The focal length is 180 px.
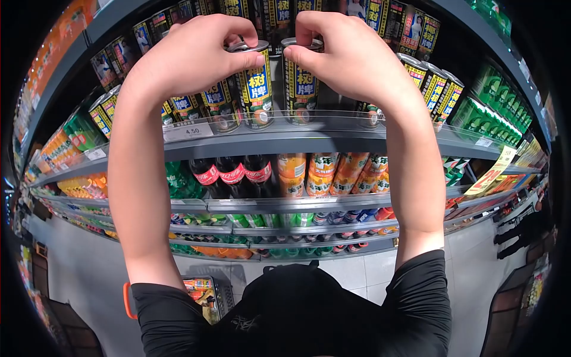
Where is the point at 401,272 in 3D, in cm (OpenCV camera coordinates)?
(18.5, 13.9, 21.3)

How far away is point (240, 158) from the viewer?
0.38 metres

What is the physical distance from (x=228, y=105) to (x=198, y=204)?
0.38 metres

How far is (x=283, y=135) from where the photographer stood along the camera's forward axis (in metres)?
0.28

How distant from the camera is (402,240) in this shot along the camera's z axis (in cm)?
24.7

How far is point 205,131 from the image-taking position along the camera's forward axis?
0.27 meters

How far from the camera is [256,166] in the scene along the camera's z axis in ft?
1.28

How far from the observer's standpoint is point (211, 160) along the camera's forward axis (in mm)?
386

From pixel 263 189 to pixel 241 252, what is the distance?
0.92 meters

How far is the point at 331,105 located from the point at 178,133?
280 mm

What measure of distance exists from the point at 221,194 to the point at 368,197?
43.2 centimetres

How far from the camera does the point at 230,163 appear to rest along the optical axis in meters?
0.39

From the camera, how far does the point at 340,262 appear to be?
1473mm

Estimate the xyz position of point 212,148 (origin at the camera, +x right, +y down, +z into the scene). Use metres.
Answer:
(-0.119, -0.058, 0.287)

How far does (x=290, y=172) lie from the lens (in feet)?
1.31

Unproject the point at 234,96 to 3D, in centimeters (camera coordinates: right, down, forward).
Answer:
(-7.2, -12.8, 24.2)
